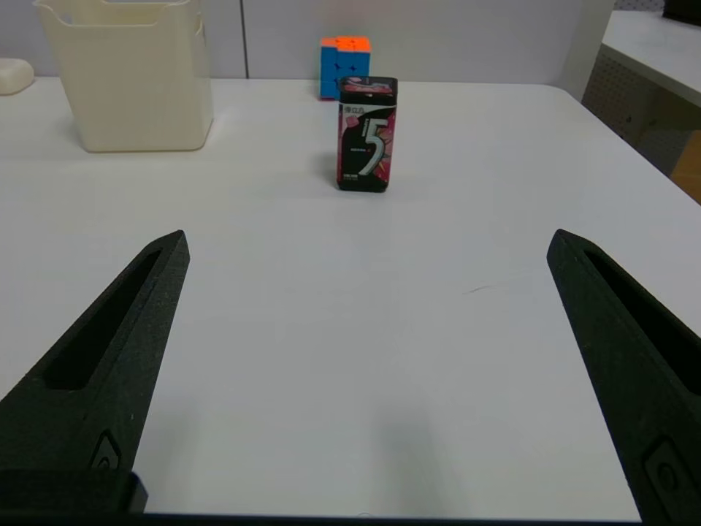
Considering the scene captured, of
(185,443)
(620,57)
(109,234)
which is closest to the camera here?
(185,443)

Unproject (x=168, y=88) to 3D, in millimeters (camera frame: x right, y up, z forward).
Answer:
(-153, 146, 389)

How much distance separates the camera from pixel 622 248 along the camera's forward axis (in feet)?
1.110

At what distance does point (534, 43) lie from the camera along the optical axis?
23.44 inches

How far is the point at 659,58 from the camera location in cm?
74.7

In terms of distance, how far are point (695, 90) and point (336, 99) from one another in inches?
18.34

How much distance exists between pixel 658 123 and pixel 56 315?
0.965 m

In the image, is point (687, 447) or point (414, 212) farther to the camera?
point (414, 212)

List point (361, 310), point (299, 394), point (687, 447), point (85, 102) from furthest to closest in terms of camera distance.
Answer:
point (85, 102)
point (361, 310)
point (299, 394)
point (687, 447)

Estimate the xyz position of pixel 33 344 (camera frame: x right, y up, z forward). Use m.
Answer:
(-0.171, -0.044, 0.245)

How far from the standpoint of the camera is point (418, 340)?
0.262 m

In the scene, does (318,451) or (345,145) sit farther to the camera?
(345,145)

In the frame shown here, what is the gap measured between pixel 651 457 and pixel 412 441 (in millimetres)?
146

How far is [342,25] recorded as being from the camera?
56.7 cm

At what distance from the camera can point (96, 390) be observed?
2.73 inches

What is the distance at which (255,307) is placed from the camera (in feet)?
0.904

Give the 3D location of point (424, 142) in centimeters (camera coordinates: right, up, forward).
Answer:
(7.1, 11.8, 46.7)

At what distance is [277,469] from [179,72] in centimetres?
32.4

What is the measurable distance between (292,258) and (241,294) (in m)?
0.046

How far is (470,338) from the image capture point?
10.44 inches

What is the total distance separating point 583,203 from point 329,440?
0.949 feet

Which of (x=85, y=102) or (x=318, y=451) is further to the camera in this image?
(x=85, y=102)

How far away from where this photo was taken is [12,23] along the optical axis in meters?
0.562
